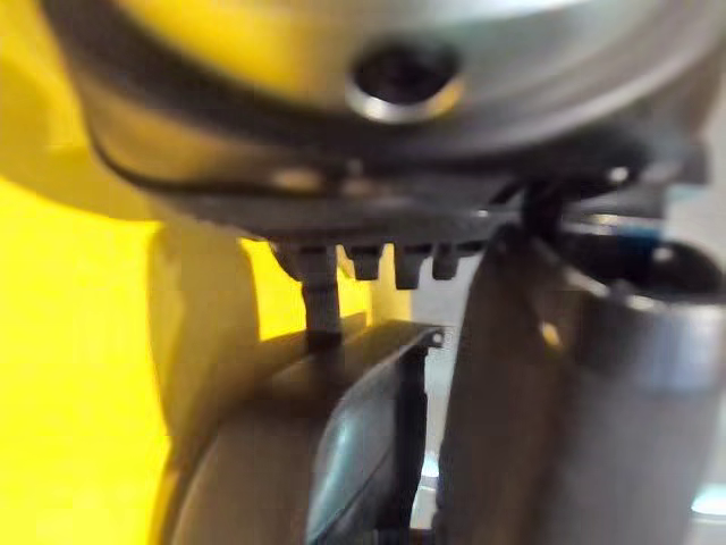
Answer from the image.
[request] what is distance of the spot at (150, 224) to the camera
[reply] 0.075 m
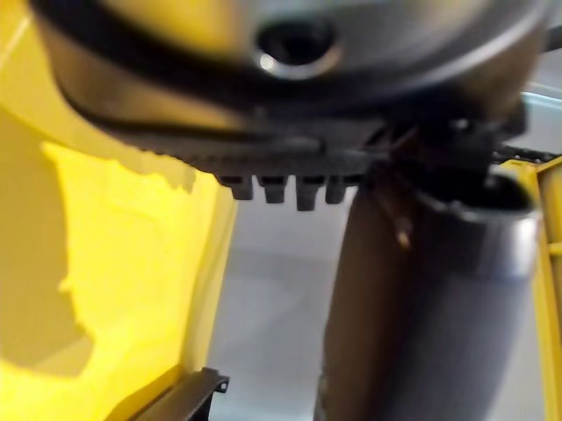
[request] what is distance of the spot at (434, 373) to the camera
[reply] 0.053 m
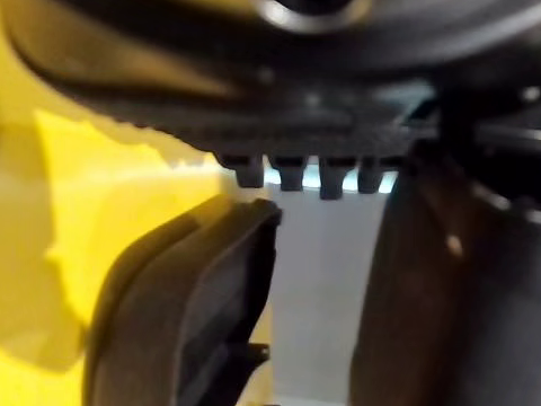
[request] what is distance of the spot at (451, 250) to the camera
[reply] 0.046 m
